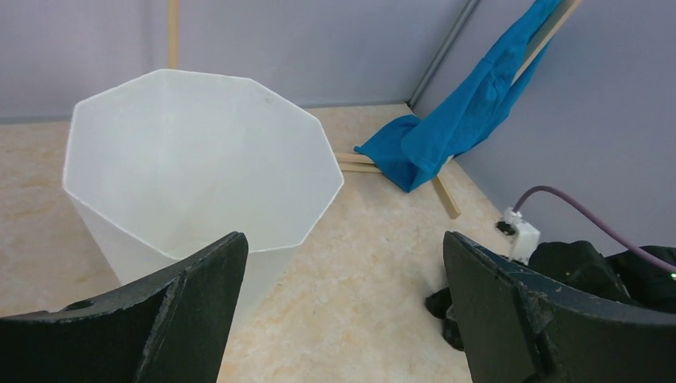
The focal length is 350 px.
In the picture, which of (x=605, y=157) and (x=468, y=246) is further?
(x=605, y=157)

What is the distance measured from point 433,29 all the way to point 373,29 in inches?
8.02

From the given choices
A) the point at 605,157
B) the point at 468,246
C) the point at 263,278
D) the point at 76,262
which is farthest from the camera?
the point at 605,157

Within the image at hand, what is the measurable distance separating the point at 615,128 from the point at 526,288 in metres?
0.826

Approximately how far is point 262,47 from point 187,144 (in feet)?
1.346

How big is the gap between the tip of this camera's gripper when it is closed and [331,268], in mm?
460

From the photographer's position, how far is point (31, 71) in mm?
542

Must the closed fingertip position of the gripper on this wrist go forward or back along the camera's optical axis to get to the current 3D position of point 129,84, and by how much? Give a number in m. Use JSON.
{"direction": "forward", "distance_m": 0.152}

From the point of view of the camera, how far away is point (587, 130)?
2.447ft

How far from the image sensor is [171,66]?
0.479 metres

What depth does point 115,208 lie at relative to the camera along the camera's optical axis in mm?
331

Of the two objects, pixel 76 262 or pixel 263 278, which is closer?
pixel 263 278

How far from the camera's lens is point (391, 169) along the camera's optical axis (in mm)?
783

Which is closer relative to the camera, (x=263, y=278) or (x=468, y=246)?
(x=468, y=246)

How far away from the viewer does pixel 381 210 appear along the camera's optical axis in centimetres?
73.2

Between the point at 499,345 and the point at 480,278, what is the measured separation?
20 millimetres

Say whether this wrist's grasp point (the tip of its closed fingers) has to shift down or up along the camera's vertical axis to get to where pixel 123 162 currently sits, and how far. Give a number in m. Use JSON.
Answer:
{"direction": "up", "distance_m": 0.048}

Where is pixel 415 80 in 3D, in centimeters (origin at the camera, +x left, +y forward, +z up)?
(-22.3, 106.4, 34.5)

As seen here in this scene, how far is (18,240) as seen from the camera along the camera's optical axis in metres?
0.449

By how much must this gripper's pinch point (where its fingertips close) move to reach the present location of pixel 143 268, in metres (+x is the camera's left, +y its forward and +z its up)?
(0.148, 0.103, -0.037)

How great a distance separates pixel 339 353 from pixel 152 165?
14.22 inches

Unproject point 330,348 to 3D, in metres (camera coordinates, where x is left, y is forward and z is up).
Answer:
(0.020, 0.507, -0.231)

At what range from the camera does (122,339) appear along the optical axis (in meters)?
0.066

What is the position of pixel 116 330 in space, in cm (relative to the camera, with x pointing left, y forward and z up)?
(4.3, 6.4, -2.6)

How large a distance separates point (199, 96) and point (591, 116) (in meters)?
0.786

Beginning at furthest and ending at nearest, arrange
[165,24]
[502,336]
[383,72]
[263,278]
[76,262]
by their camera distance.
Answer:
[383,72], [165,24], [76,262], [263,278], [502,336]

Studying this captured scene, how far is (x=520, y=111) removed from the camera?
853mm
